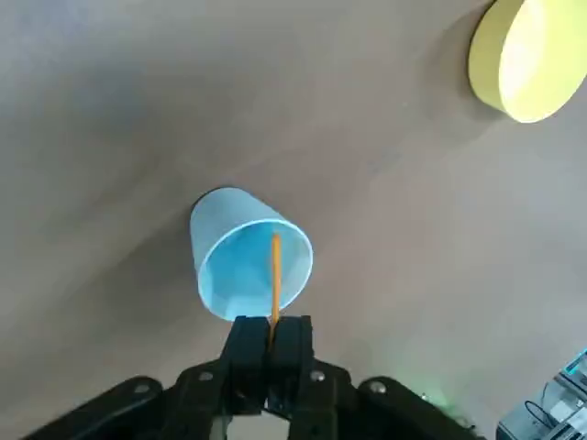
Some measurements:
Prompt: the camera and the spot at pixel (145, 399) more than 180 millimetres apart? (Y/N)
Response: N.

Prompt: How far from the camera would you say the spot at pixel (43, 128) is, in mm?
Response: 215

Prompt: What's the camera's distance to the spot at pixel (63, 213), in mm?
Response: 240

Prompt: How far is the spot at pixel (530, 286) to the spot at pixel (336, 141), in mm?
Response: 444

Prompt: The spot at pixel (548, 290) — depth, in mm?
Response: 577

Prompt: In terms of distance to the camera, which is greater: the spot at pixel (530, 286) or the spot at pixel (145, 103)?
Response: spot at pixel (530, 286)

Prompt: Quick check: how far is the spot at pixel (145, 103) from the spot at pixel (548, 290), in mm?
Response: 647

